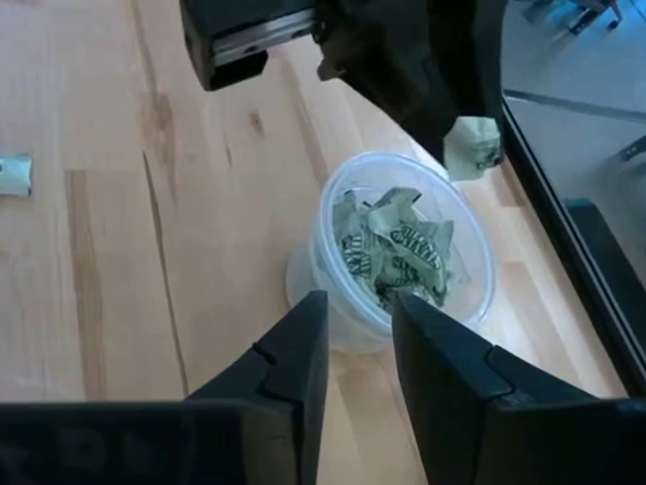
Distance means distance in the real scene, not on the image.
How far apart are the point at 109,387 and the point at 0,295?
2.63 inches

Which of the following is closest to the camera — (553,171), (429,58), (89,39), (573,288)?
(429,58)

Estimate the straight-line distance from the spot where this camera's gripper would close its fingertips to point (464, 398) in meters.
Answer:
0.045

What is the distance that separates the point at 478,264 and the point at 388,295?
56 millimetres

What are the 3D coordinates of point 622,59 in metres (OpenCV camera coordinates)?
(2.378, -1.447, 3.403)

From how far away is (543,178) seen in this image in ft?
1.427

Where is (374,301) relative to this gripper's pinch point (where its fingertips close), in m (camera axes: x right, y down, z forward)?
(0.013, 0.010, 0.101)

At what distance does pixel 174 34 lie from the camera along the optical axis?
330 mm

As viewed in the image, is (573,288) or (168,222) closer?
(168,222)

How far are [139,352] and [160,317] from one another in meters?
0.021

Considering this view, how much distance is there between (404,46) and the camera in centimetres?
15.9

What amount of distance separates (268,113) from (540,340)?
0.929 ft

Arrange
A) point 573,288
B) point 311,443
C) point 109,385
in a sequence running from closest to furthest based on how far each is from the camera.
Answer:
point 311,443, point 109,385, point 573,288

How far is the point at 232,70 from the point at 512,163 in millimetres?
355

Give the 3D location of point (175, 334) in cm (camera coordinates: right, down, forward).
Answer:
(-7.8, 4.9, 23.4)

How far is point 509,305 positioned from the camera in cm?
35.8

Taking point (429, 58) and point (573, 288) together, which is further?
point (573, 288)

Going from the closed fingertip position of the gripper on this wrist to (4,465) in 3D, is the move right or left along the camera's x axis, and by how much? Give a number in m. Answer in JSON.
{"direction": "left", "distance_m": 0.039}

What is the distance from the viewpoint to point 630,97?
313.0 centimetres

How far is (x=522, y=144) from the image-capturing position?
1.467 ft

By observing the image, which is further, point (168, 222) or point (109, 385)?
point (168, 222)

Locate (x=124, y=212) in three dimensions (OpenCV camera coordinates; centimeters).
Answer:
(-11.3, -1.7, 25.1)

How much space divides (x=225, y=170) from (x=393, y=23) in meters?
0.171

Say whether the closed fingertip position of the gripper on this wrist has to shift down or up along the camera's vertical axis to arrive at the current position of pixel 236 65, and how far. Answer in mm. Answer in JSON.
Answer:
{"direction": "up", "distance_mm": 93}

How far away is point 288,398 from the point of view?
0.059 m

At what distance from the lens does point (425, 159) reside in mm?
390

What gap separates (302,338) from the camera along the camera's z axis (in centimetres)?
7.8
